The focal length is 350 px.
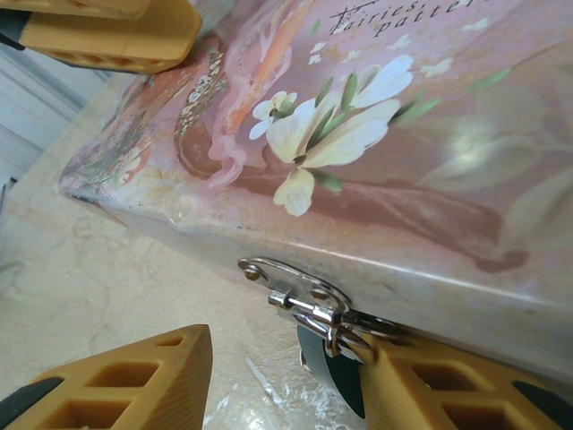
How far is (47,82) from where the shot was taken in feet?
1.917

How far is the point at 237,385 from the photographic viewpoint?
14.4 cm

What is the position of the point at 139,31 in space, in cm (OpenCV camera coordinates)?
(-4.7, -5.8, 11.3)

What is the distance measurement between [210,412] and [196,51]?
14.0 cm

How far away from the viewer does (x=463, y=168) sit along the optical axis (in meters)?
0.041

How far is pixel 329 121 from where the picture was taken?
6.1 centimetres

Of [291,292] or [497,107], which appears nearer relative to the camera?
[497,107]

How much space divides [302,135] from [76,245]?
1.020 ft

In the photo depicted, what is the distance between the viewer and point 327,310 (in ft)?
0.208

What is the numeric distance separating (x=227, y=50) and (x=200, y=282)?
124 mm

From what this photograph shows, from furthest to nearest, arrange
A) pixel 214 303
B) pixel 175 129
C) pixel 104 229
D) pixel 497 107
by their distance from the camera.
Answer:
1. pixel 104 229
2. pixel 214 303
3. pixel 175 129
4. pixel 497 107

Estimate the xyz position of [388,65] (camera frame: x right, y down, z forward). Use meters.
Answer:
(0.018, -0.025, 0.060)

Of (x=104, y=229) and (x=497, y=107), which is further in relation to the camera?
(x=104, y=229)

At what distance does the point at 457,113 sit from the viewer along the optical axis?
4.6cm

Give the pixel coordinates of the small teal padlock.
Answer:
[333,381]

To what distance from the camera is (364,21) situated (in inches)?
2.82

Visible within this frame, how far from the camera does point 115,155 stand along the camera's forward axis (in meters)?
0.113

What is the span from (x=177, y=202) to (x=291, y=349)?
0.288 ft
